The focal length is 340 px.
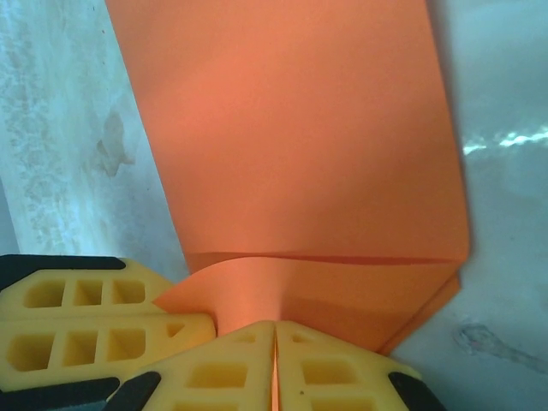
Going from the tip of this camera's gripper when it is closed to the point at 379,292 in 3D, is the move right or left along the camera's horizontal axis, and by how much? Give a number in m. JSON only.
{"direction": "right", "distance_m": 0.020}

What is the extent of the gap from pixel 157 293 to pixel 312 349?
6.2 centimetres

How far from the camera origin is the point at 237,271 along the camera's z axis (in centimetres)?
9.8

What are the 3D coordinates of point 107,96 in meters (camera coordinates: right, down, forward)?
(-0.076, -0.051, 0.152)

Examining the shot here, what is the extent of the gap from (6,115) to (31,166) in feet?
0.315

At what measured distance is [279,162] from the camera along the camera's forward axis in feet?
0.261

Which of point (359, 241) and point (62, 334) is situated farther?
point (62, 334)

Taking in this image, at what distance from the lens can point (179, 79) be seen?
10.2cm

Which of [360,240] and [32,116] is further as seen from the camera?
[32,116]

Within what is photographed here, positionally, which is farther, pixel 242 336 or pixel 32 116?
pixel 32 116

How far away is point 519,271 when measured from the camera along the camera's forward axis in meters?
0.052

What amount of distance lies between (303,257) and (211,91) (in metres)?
0.052

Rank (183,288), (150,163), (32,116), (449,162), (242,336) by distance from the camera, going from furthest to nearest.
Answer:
(32,116)
(150,163)
(183,288)
(242,336)
(449,162)

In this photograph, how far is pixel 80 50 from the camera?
0.165 metres

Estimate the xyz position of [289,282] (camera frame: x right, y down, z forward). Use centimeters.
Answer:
(0.4, 1.8, 8.3)

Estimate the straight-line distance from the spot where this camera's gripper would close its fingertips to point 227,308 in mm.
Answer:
20

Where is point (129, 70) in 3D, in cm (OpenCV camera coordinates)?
(-5.5, -5.3, 12.8)

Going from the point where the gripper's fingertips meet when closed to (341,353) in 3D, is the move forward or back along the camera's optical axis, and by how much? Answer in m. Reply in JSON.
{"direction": "back", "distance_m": 0.023}

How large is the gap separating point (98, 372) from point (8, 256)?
0.173ft

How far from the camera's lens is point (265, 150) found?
8.2 centimetres

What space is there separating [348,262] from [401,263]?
0.47 inches

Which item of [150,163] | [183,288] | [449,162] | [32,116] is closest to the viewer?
[449,162]

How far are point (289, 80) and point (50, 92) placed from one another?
0.698 ft

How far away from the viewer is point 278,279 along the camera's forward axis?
8.6cm

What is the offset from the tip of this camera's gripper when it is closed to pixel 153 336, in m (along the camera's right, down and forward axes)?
(-0.036, 0.002, 0.004)

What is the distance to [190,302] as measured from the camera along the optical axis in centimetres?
10.9

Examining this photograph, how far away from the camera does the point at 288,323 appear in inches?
3.40
